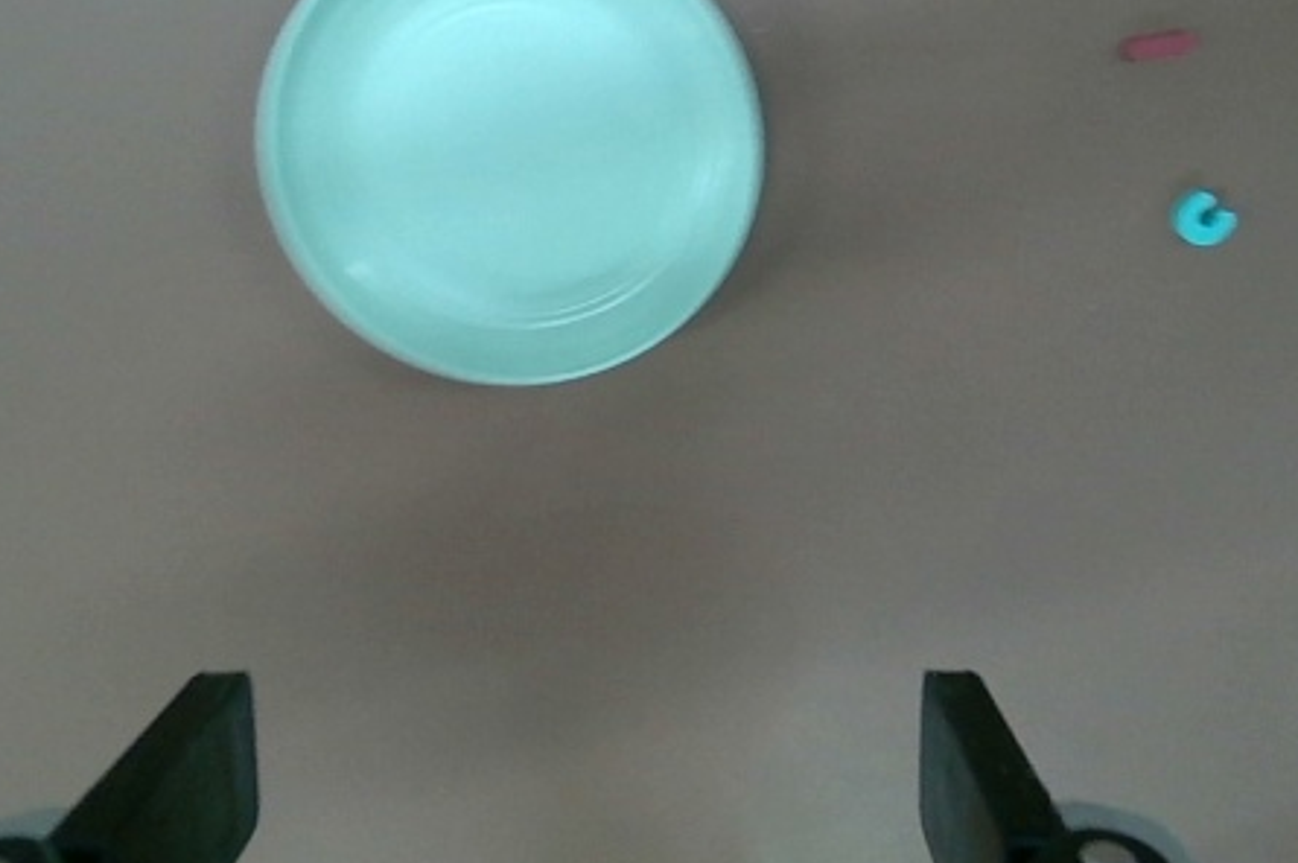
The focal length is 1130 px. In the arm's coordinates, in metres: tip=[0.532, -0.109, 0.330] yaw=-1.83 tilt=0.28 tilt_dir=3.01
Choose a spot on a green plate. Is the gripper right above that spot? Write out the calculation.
Green plate: pixel (514, 126)
Spot straight below the gripper: (606, 141)
Offset right in the image ≈ -0.038 m
Offset up in the image ≈ 0.006 m
Image right, in the arm's axes = (cos(yaw), sin(yaw)) = (cos(-1.83), sin(-1.83)) = (-0.256, -0.967)
Image up, in the arm's axes = (-sin(yaw), cos(yaw)) = (0.967, -0.256)
Move = offset right × image right + offset up × image up = -0.038 × (-0.256, -0.967) + 0.006 × (0.967, -0.256) = (0.016, 0.035) m
Goal = tip + move = (0.532, -0.109) + (0.016, 0.035) = (0.548, -0.074) m
Length of the move = √(0.016² + 0.035²) = 0.038 m
Lined up (within 0.02 m)? 0.038 ≥ 0.02, so no
